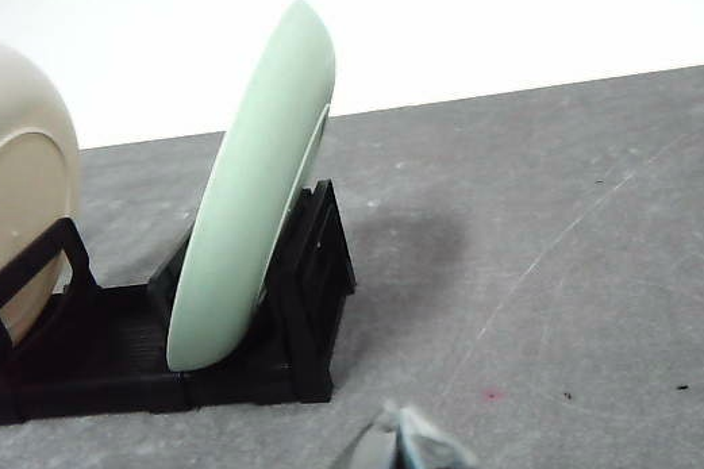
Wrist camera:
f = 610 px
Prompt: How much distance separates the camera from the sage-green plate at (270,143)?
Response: Close to 9.5 in.

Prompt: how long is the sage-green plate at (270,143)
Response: I make the sage-green plate at (270,143) about 6.7 in.

